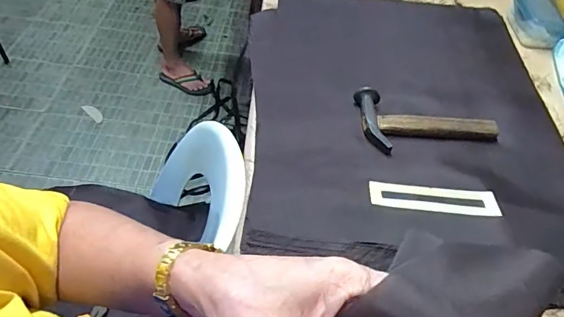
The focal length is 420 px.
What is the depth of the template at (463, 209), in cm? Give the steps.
Edge pixels: (369, 193), (498, 204)
True span parallel to the image plane: about 16.5 cm
Span in pixels = sqrt((498 - 369)^2 + (204 - 193)^2) = 129 px
Depth = focal length * true span / span in pixels = 420 * 16.5 / 129 = 53.7 cm
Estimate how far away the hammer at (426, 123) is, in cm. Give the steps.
Edge pixels: (353, 97), (497, 137)
True span parallel to the image plane: about 22.7 cm
Span in pixels = sqrt((497 - 353)^2 + (137 - 97)^2) = 149 px
Depth = focal length * true span / span in pixels = 420 * 22.7 / 149 = 64.0 cm
